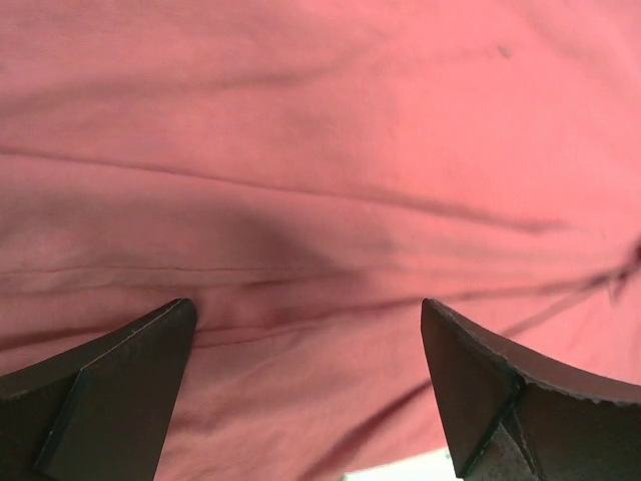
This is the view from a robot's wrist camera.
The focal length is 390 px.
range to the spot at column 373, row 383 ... 0.19 m
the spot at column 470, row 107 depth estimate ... 0.17 m
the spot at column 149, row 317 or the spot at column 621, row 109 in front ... the spot at column 149, row 317
